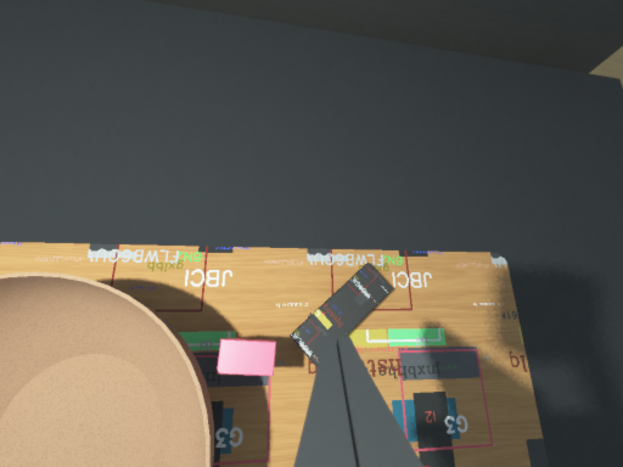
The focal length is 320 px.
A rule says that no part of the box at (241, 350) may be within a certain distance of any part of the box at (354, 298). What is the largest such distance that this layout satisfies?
0.016 m
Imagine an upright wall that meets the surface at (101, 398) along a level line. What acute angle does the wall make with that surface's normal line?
0°
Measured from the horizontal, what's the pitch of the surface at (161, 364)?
40°
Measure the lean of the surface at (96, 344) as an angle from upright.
55°
